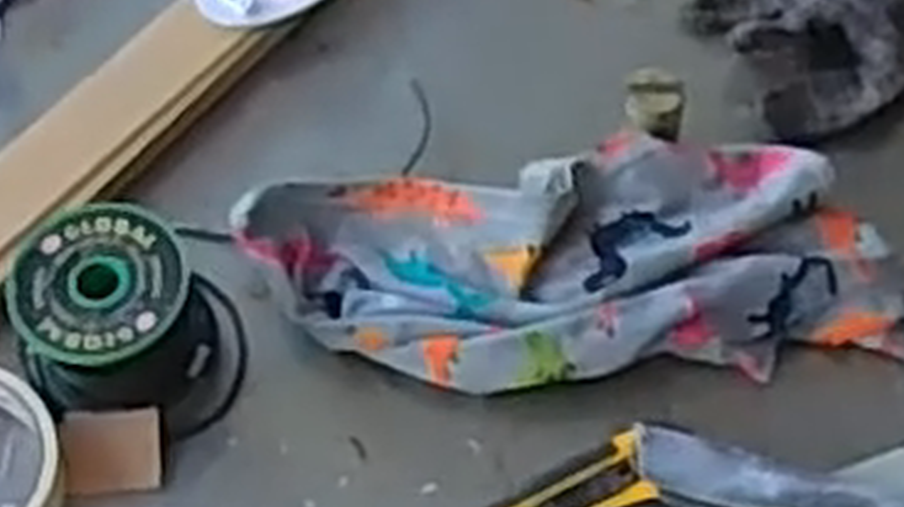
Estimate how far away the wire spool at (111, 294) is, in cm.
71.1
